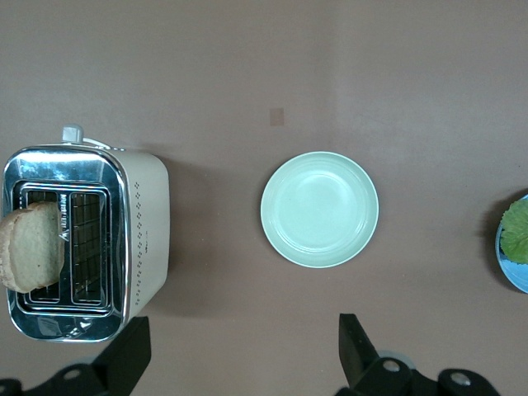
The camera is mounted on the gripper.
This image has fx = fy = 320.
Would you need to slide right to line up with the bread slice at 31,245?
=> no
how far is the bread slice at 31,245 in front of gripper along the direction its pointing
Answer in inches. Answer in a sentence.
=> Depth-wise, along the approach, the bread slice at 31,245 lies in front of the fingers by 8.0 in.
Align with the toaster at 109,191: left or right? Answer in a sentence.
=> To grasp the toaster at 109,191, the jaws have to slide left.
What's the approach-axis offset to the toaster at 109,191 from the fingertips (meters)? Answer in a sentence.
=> The fingertips would draw level with the toaster at 109,191 after a forward move of 0.219 m.
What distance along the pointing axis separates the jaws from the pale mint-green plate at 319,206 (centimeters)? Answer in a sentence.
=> The gripper's remaining advance to be level with the pale mint-green plate at 319,206 is 39.3 cm.
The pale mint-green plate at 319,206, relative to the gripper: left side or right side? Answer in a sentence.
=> The lateral correction needed for the pale mint-green plate at 319,206 is to the right.
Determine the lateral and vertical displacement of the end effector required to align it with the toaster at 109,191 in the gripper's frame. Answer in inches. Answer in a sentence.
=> To line the gripper up with the toaster at 109,191 in its own frame, it should move 7.0 in left and 2.2 in up.
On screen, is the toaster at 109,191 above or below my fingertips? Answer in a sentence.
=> The toaster at 109,191 appears above the fingertips in the shot.
